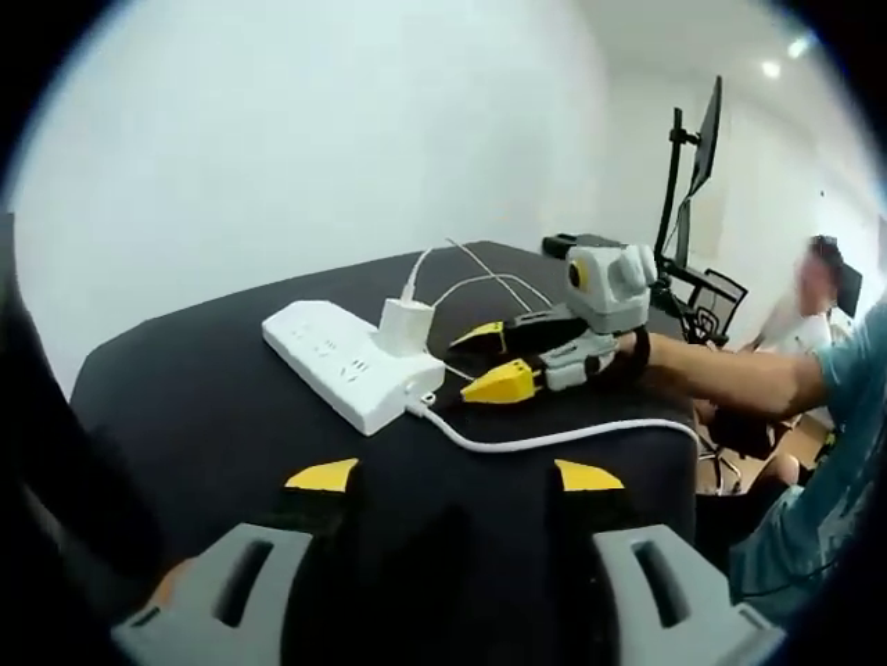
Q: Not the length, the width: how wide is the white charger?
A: 1.8 inches.
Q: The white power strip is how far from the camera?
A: 9.6 inches.
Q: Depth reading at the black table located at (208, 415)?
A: 7.6 inches.
